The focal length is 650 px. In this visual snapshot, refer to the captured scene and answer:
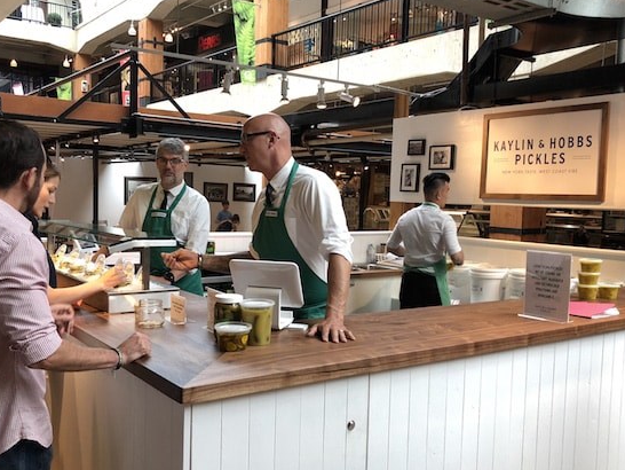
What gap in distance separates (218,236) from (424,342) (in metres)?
4.91

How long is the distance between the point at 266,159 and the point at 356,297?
3806mm

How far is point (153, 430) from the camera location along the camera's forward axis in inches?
74.8

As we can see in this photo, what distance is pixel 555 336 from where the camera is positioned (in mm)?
2544

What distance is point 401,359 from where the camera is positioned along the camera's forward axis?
6.82ft

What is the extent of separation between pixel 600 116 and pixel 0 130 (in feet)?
14.4

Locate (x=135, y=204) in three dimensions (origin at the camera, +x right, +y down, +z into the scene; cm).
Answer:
(-116, -20, 430)

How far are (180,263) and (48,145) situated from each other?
7196 millimetres

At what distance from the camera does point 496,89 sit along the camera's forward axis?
5.97 meters

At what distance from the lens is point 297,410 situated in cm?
191

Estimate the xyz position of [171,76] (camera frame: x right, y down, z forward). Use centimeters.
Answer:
(-389, -436, 1815)

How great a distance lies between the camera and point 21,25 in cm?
1635

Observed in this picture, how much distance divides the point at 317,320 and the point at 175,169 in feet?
5.86

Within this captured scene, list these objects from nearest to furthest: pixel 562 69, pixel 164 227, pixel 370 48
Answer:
pixel 164 227
pixel 562 69
pixel 370 48

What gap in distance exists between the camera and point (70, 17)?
18758mm

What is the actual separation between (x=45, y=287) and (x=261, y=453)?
75 centimetres

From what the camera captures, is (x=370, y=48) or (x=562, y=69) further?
(x=370, y=48)

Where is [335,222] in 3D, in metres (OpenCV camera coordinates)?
(0.09, -0.05, 2.49)

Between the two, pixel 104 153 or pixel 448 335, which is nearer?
pixel 448 335

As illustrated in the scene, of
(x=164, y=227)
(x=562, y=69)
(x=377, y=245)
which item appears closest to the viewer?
(x=164, y=227)

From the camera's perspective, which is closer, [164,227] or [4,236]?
[4,236]

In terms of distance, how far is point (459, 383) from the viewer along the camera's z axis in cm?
230

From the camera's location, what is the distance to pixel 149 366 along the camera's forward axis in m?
1.85
